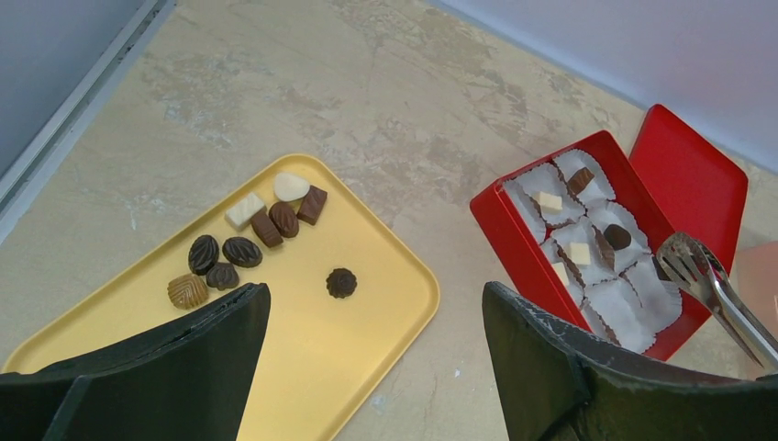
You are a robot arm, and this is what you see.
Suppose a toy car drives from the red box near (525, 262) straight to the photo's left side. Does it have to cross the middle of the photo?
yes
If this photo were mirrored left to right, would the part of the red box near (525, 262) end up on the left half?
yes
